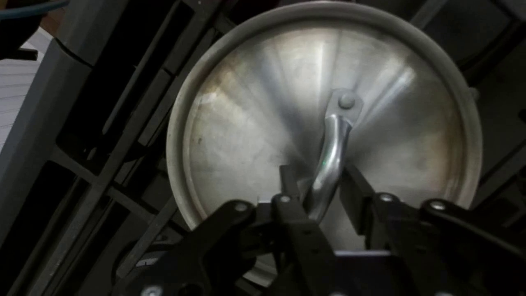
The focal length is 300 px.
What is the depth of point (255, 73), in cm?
18.5
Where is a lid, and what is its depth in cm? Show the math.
Pixel: (313, 48)
Edge pixels: (170, 121), (471, 98)
Size in pixels = sqrt((471 - 170)^2 + (121 - 98)^2) = 302 px
True size: about 17.9 cm
Distance from the camera = focal length * true size / size in pixels = 300 * 17.9 / 302 = 17.8 cm
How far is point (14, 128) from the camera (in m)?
0.220
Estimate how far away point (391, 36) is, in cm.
17.1
